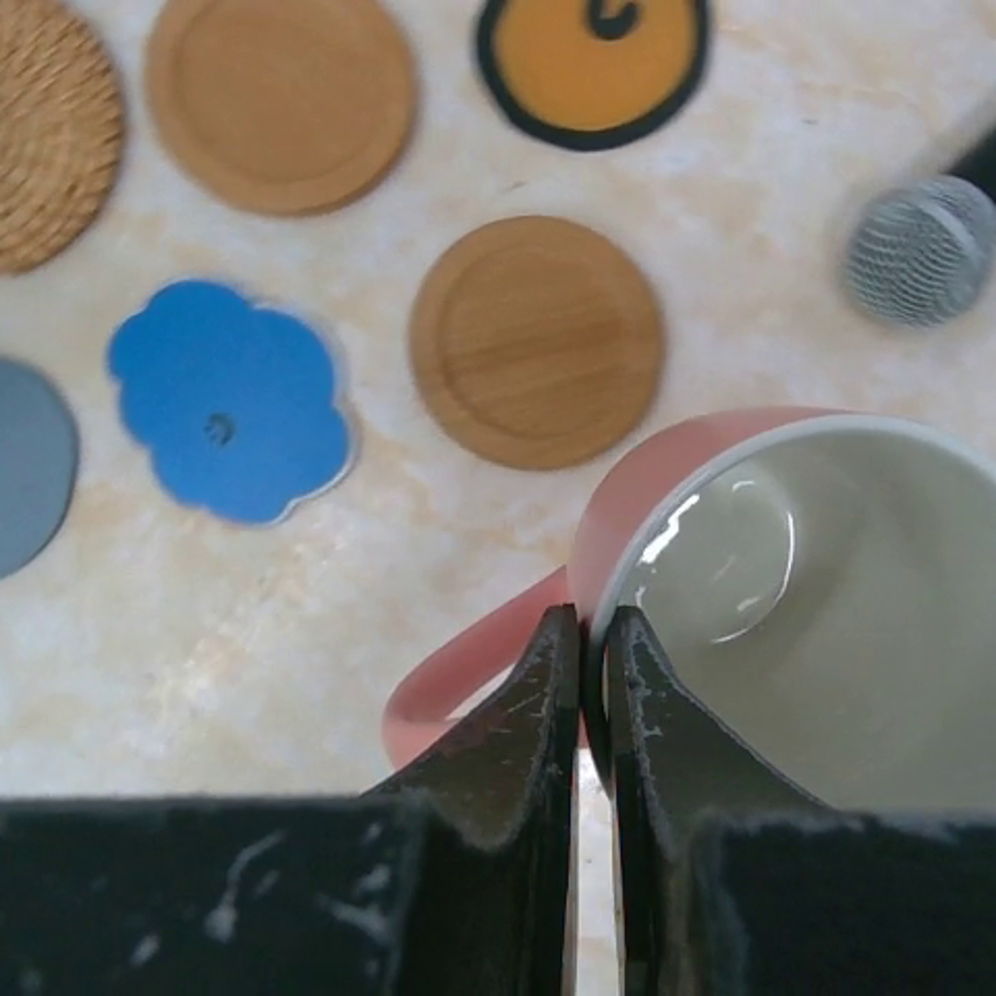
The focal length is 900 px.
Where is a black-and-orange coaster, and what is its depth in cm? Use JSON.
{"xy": [590, 63], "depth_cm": 32.8}
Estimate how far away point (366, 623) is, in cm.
31.4
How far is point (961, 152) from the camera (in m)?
0.35
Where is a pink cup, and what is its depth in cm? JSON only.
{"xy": [872, 530], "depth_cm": 18.0}
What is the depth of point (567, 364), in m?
0.32
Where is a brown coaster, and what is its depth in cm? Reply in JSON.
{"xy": [536, 316], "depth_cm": 32.0}
